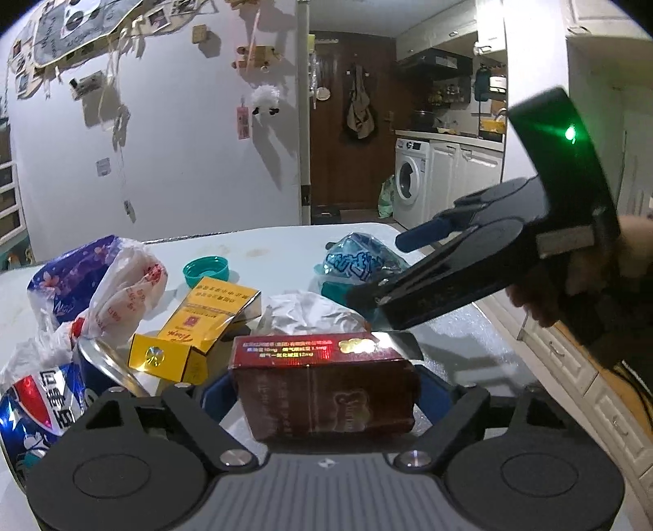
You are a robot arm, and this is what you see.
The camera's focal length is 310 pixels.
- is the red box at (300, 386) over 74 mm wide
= No.
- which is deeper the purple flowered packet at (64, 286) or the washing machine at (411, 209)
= washing machine
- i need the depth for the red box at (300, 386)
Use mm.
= 119
